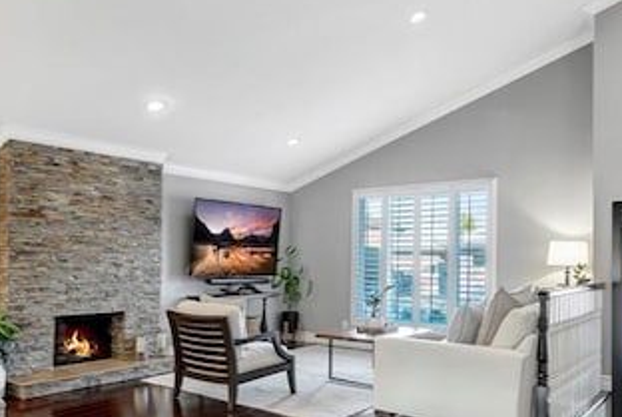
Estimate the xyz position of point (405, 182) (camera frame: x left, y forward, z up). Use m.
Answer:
(-1.27, 8.12, 0.32)

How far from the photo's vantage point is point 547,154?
23.0ft

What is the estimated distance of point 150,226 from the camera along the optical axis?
663 centimetres

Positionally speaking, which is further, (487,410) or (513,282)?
(513,282)

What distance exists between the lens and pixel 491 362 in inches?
161

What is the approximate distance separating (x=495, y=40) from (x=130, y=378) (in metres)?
5.20

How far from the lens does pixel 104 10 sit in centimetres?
420

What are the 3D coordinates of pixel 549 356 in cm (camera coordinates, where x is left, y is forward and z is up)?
(-170, 421, -109)

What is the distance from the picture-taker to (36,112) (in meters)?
5.24

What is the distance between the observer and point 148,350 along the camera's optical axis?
6430 millimetres

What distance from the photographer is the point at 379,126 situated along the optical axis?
7.89 metres

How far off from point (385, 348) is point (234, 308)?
4.31ft

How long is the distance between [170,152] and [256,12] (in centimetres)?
267

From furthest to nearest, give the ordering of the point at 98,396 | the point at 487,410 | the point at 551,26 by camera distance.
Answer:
the point at 551,26, the point at 98,396, the point at 487,410

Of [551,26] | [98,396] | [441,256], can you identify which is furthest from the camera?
[441,256]

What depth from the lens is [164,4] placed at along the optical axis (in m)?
4.30

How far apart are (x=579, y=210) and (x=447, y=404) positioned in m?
3.49

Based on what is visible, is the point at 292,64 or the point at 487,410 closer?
the point at 487,410

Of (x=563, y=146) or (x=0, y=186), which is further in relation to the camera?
(x=563, y=146)

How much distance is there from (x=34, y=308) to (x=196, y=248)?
238cm

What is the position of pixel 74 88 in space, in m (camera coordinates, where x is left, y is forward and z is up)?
(2.14, 5.04, 1.06)

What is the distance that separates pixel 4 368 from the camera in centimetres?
503

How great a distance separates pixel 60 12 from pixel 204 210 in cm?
365
